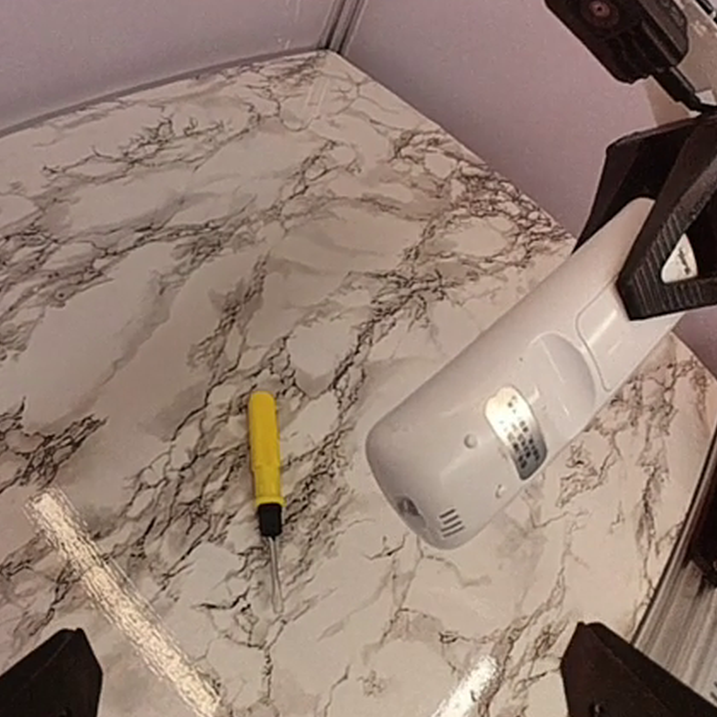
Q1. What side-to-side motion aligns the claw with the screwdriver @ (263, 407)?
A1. Around 4.3 cm left.

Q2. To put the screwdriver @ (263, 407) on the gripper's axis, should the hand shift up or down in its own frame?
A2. You'd move down.

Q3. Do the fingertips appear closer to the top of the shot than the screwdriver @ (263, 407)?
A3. No.

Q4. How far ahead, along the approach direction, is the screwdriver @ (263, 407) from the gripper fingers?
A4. Approximately 27.2 cm.

